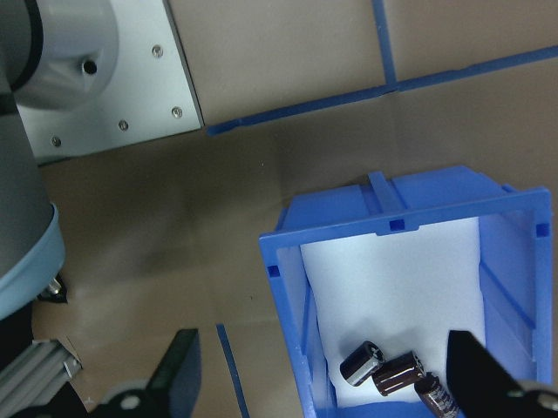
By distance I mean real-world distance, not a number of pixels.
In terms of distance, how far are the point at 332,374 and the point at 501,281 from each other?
0.694 ft

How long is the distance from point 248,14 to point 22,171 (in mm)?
240

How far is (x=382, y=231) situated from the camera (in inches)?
11.18

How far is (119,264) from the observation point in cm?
48.3

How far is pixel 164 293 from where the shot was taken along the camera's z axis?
1.602ft

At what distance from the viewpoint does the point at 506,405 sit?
4.02 inches

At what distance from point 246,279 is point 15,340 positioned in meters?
0.303

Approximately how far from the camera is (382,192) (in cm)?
35.2

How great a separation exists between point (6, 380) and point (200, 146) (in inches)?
13.96

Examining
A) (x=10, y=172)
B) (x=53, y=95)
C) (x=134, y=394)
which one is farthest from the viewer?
(x=53, y=95)

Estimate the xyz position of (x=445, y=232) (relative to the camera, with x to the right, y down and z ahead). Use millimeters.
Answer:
(160, 23, 396)

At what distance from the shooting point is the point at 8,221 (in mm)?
257

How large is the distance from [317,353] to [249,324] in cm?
11.4

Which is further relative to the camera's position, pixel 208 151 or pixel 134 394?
pixel 208 151

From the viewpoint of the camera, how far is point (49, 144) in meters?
0.438

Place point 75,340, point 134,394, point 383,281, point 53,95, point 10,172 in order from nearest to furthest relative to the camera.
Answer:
point 134,394 → point 10,172 → point 53,95 → point 383,281 → point 75,340

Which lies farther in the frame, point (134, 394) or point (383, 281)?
point (383, 281)

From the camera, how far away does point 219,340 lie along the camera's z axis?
0.500m

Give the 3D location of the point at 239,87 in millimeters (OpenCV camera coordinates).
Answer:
(-43, -122, 402)

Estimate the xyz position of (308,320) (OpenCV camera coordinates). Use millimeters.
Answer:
(23, 102, 372)

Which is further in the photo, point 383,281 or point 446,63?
point 383,281

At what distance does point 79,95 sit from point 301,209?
0.237 metres

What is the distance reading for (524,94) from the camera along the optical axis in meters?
0.373
